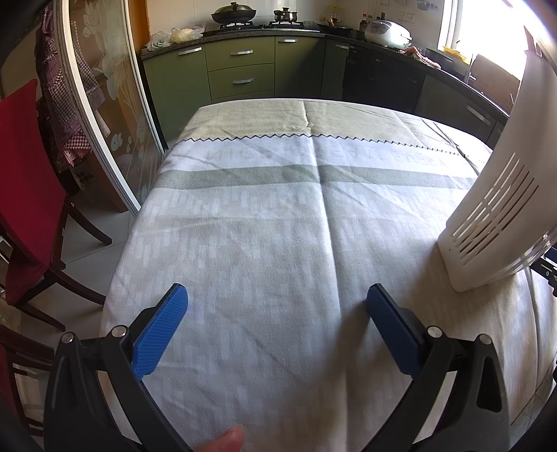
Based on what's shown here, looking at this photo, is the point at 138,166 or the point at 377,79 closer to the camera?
the point at 138,166

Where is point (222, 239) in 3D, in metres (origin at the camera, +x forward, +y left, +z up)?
(0.135, 0.035, -0.007)

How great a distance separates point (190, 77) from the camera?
1.053 metres

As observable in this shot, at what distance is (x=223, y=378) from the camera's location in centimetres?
8.7

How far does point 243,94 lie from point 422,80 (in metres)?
1.168

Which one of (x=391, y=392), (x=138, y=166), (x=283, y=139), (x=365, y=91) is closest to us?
(x=391, y=392)

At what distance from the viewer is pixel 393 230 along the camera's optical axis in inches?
5.49

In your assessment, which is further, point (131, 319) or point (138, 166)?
point (138, 166)

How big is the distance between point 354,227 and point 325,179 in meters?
0.050

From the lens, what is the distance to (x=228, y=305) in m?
0.110

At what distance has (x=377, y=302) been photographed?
3.83 inches

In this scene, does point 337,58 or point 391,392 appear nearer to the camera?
point 391,392

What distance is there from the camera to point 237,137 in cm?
20.6

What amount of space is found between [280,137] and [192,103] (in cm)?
140.8

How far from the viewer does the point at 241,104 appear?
0.864 feet

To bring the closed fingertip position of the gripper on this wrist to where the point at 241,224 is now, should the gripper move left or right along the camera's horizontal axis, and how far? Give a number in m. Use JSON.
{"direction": "left", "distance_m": 0.023}

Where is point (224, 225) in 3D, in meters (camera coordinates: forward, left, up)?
(0.142, 0.036, 0.002)

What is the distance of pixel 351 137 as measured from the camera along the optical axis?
213 mm

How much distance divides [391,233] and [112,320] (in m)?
0.200

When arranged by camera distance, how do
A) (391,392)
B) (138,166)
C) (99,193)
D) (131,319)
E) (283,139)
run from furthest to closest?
(99,193), (138,166), (283,139), (131,319), (391,392)

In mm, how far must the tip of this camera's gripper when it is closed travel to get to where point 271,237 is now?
30

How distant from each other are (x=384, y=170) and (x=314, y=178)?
0.244ft

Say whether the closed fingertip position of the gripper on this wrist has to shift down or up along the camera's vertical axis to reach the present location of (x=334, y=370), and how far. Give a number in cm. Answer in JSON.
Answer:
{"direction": "down", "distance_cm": 3.8}

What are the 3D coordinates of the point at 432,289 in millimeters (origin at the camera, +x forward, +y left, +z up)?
(112, -104, -41)

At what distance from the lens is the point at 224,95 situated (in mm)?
1270

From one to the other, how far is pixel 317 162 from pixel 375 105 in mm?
1207

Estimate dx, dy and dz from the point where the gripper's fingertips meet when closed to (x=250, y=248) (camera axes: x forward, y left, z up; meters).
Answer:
(0.001, 0.016, 0.022)
